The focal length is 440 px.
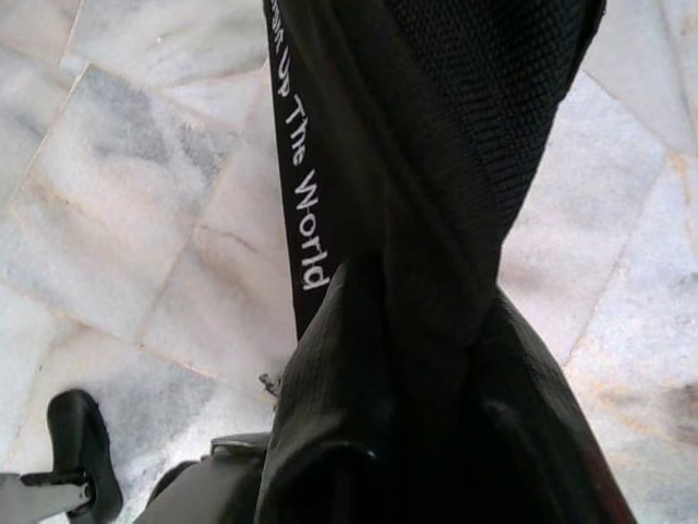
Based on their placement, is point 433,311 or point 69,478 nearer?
point 433,311

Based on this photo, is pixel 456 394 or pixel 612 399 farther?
pixel 612 399

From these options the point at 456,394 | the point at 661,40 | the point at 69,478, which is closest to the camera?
the point at 456,394

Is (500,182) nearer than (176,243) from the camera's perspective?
Yes

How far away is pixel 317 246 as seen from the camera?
5.57 inches

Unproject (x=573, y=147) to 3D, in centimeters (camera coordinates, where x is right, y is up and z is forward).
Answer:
(36.1, 17.7, 70.3)

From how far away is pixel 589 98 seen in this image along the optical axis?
713 millimetres

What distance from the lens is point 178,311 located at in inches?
25.62

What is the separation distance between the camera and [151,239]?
2.164 ft

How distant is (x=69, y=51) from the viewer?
0.685 m

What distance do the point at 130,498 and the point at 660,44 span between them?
3.568ft

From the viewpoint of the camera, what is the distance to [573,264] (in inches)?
27.03

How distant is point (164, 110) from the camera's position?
679 mm

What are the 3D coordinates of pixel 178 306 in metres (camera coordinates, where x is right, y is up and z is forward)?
(-0.251, -0.071, 0.652)

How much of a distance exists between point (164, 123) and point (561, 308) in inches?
26.62

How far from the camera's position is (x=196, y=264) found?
658 mm

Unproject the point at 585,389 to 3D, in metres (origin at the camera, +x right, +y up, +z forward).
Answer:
(0.366, -0.202, 0.676)

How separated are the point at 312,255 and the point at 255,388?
548mm

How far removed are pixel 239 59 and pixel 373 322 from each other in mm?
724

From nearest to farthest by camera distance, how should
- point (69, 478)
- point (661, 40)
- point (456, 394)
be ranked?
point (456, 394) < point (69, 478) < point (661, 40)

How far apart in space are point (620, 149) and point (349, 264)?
0.788 m

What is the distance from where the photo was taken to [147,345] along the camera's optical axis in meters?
0.645

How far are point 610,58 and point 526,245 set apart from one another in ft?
1.143
